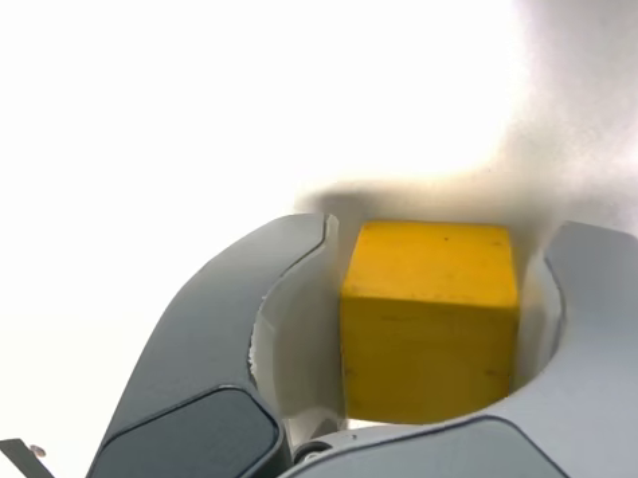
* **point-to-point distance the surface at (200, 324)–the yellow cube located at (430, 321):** 51 millimetres
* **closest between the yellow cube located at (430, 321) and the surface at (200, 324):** the surface at (200, 324)
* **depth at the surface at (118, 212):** 173 millimetres
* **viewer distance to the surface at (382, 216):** 151 millimetres
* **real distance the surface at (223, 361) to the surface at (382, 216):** 83 millimetres
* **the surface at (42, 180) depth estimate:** 174 millimetres
